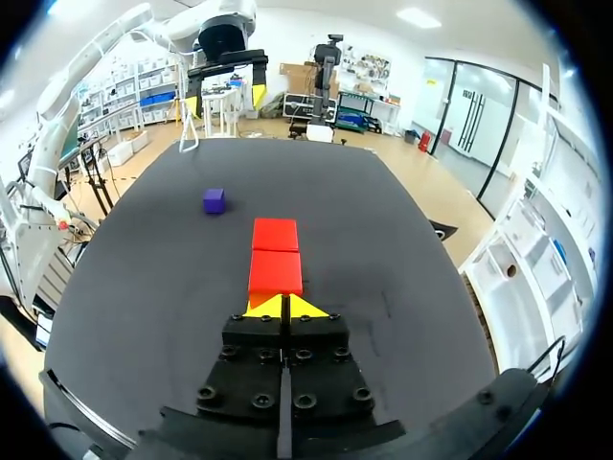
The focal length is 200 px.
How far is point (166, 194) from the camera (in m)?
0.351
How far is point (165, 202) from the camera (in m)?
0.331
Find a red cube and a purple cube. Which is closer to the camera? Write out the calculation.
Red cube: pixel (273, 234), depth ≈ 13.9 cm
Purple cube: pixel (214, 200), depth ≈ 30.7 cm
Comparison: 13.9 < 30.7
Closer: red cube
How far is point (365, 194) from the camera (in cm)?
41.3
